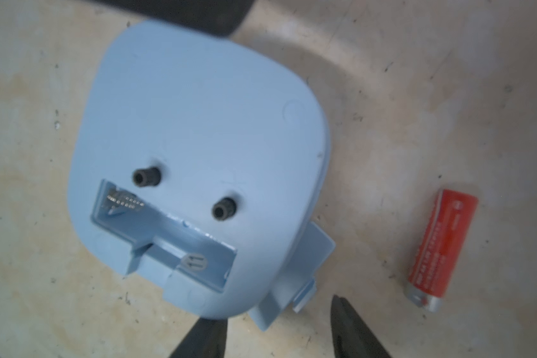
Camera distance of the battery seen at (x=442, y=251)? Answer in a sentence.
The estimated depth of the battery seen at (x=442, y=251) from the camera is 8.5 centimetres.
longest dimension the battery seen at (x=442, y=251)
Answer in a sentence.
From one end to the other, the battery seen at (x=442, y=251) is roughly 4.7 centimetres.
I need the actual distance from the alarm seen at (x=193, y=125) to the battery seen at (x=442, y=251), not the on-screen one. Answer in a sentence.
Taking depth into account, the alarm seen at (x=193, y=125) and the battery seen at (x=442, y=251) are 10.4 centimetres apart.
